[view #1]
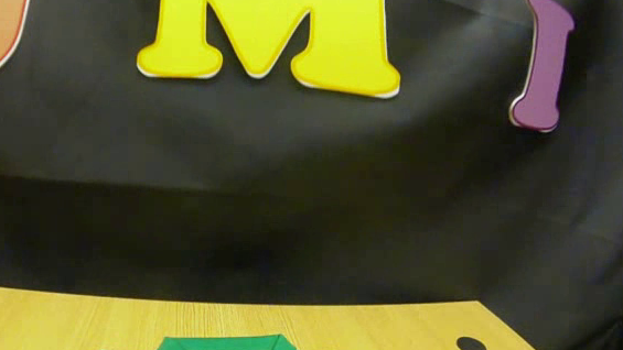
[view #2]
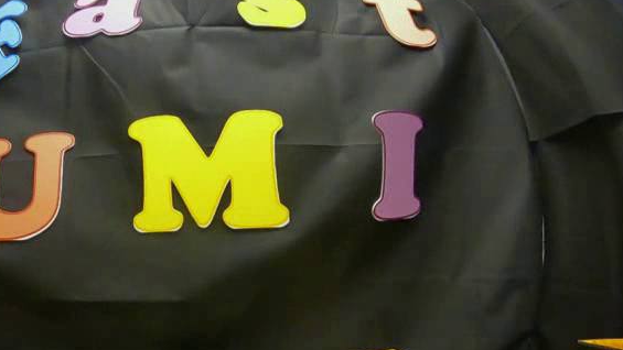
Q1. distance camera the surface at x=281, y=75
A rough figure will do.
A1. Estimated at 0.85 m.

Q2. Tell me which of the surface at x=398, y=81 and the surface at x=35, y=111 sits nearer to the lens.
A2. The surface at x=35, y=111, it seems.

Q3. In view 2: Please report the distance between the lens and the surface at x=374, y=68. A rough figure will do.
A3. About 0.93 m from the camera.

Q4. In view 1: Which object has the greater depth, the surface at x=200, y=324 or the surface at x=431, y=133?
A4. the surface at x=431, y=133

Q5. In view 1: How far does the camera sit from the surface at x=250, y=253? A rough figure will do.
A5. Roughly 0.47 m from the viewpoint.

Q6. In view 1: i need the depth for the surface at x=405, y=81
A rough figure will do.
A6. Somewhere near 0.49 m.

